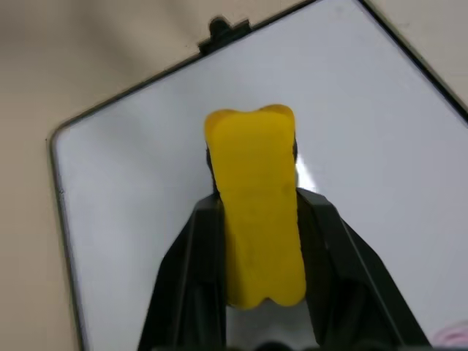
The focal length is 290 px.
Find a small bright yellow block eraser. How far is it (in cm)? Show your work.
Pixel: (251, 144)
Opposite edges: (248, 112), (262, 300)
Size in the image = sqrt((262 - 248)^2 + (300 - 112)^2) = 189 px
True size ≈ 5.8 cm
Depth = focal length * true size / size in the image = 290 * 5.8 / 189 = 8.9 cm
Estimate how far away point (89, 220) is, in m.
0.147
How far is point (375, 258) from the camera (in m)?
0.067
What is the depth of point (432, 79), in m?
0.131
